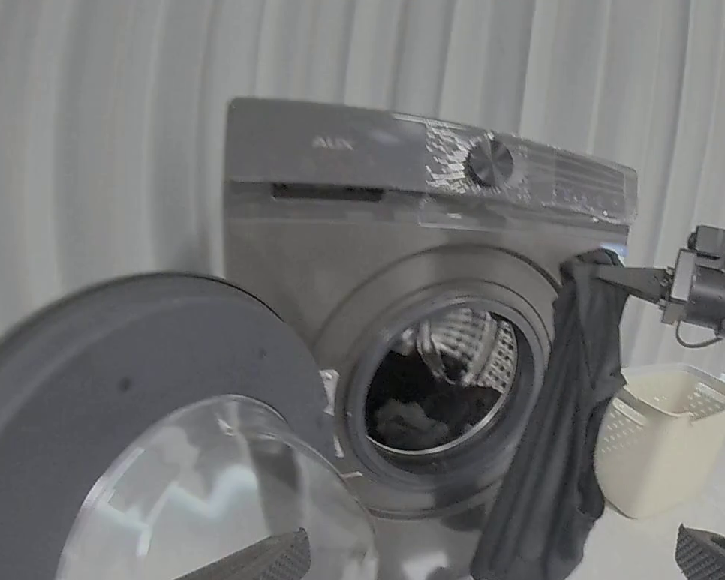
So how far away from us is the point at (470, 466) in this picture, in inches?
23.8 inches.
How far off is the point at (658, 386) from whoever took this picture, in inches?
36.7 inches.
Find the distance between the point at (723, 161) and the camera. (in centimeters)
105.5 centimeters.
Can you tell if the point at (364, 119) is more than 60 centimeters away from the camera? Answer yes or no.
No.
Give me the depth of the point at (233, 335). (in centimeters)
29.8 centimeters.
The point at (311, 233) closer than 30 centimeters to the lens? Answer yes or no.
No.
